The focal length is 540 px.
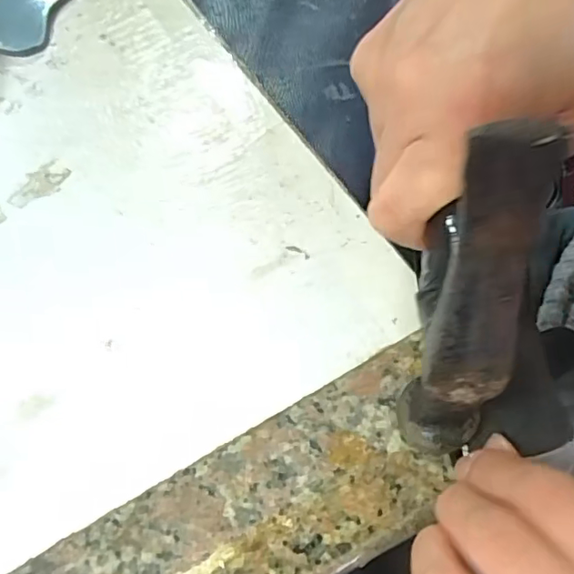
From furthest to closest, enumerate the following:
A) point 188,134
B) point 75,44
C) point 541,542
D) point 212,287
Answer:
1. point 75,44
2. point 188,134
3. point 212,287
4. point 541,542

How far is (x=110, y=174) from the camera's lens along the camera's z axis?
0.270 m

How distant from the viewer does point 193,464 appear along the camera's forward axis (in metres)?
0.198

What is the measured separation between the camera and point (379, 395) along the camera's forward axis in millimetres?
210

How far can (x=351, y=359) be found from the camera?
8.58 inches

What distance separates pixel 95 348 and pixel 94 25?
8.15 inches

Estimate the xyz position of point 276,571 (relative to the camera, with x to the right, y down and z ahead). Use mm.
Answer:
(-3, 97, 178)

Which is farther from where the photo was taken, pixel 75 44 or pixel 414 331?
pixel 75 44

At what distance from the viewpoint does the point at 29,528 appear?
18.7 cm

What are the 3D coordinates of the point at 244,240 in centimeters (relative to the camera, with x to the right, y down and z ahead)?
(-2.0, -2.1, 24.8)

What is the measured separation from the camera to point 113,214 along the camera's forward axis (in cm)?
25.4

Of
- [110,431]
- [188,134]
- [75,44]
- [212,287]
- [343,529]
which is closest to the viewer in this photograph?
[343,529]

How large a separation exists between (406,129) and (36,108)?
8.41 inches

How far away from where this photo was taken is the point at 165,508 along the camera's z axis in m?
0.190

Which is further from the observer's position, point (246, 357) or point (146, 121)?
point (146, 121)

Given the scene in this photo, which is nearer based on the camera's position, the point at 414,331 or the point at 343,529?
the point at 343,529

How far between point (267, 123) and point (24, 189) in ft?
0.410

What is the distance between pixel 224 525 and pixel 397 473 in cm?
6.5

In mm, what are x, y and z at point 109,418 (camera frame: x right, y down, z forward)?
(-70, 52, 208)

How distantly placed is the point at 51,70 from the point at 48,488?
0.230 m

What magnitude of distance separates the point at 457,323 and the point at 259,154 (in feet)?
0.557

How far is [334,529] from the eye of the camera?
185 mm

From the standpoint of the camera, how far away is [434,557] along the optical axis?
6.07 inches
